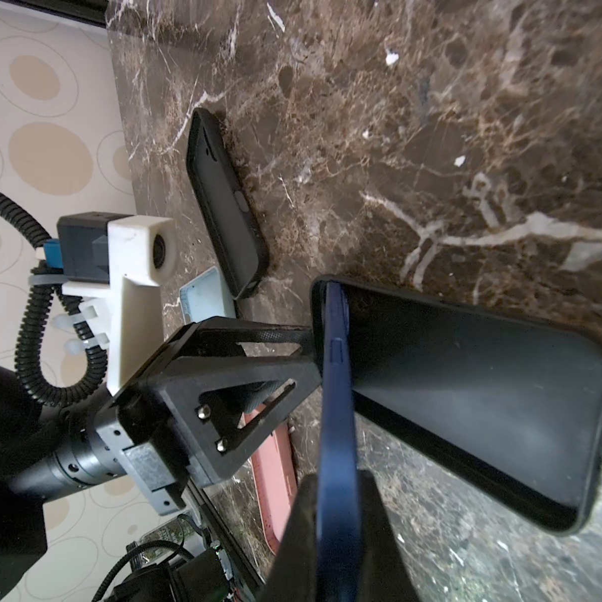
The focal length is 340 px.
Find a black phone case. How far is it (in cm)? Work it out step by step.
Position in the image: (237, 268)
Edges: (191, 121), (255, 288)
Size in pixels = √((255 − 191)² + (288 − 121)²) = 179 px
True size ≈ 15.7 cm
Depth = focal length × true size ÷ size in pixels = 340 × 15.7 ÷ 179 = 29.8 cm
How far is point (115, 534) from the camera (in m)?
0.67
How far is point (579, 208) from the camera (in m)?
0.11
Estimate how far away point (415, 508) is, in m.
0.19
